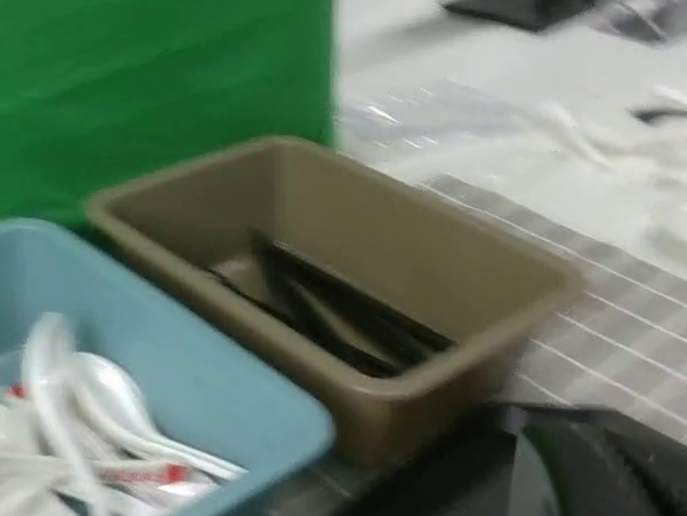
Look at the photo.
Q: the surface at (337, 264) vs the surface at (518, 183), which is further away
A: the surface at (518, 183)
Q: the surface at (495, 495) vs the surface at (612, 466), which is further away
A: the surface at (495, 495)
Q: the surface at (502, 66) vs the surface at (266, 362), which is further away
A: the surface at (502, 66)
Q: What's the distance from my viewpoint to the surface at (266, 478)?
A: 20.4 in
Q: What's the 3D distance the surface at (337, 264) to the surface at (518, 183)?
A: 11.5 in
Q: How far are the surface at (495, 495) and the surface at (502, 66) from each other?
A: 33.1 in
